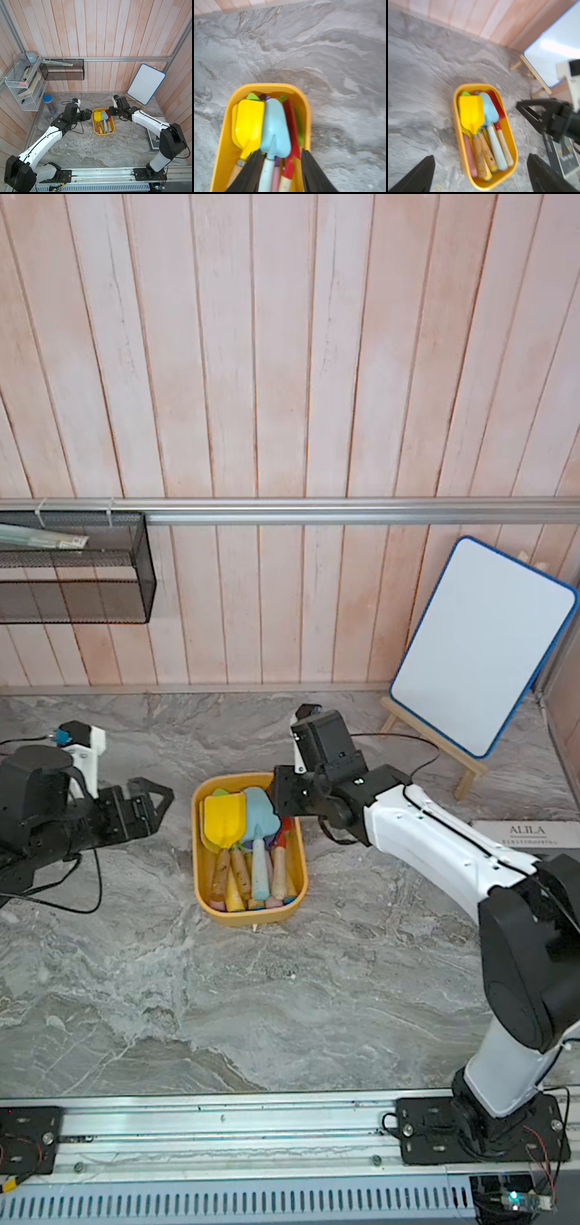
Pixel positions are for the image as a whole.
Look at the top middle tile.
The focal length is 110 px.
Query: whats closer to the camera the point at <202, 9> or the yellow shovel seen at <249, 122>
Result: The yellow shovel seen at <249, 122>.
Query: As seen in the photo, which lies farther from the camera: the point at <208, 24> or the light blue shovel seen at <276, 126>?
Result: The point at <208, 24>.
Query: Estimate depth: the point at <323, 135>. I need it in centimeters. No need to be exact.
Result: Approximately 22 cm.
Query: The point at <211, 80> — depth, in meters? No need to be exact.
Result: Approximately 0.32 m.
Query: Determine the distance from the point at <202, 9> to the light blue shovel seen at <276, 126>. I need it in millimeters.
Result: Approximately 540 mm.
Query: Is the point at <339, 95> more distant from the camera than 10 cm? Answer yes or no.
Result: Yes.
